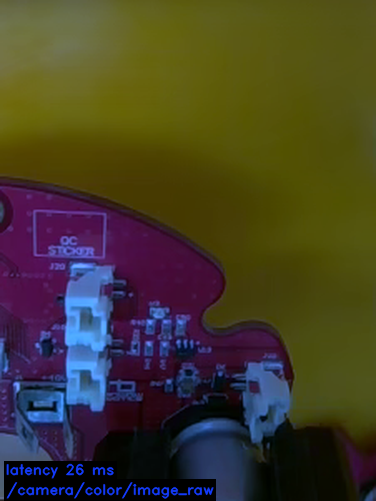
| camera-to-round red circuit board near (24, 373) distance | 11 cm |
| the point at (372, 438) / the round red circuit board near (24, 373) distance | 9 cm |
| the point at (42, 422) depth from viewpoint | 11 cm |
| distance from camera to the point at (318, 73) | 11 cm |
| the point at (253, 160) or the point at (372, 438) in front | the point at (253, 160) |
